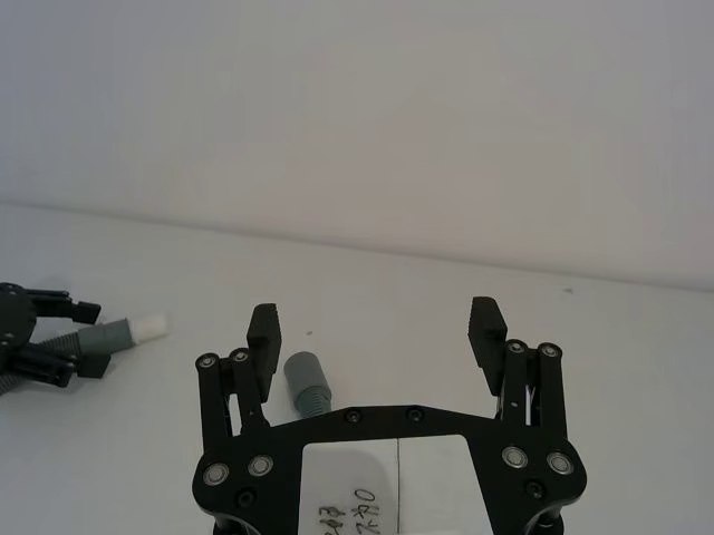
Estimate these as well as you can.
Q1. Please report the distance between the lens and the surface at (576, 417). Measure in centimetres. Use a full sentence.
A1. Relative to the camera, the surface at (576, 417) sits at a depth of 32.7 cm.

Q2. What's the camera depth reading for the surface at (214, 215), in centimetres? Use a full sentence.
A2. The surface at (214, 215) has a depth from the camera of 54.2 cm.

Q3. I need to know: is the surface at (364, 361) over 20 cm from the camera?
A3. Yes

